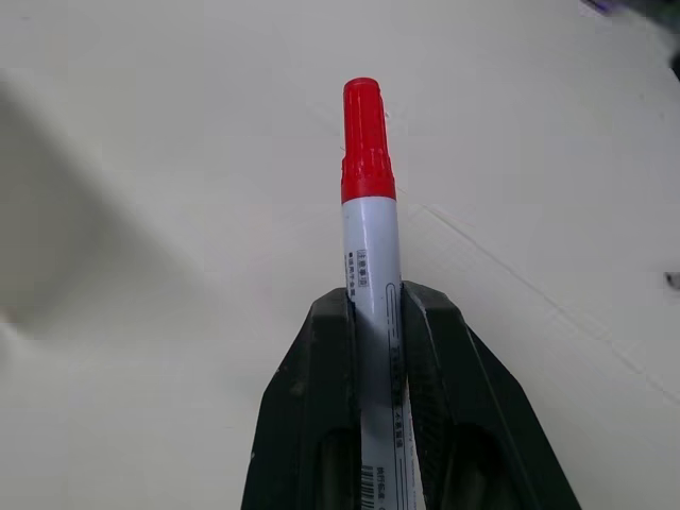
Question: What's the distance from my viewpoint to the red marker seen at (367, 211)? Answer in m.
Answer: Roughly 0.094 m.

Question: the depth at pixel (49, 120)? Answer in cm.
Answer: Looks like 19.4 cm.

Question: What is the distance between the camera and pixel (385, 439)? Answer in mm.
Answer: That's 85 mm.

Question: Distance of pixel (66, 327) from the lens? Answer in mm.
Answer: The camera is 164 mm from pixel (66, 327).

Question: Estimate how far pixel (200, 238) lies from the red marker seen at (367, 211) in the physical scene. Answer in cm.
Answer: I get 11.1 cm.

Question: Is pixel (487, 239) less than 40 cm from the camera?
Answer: Yep.

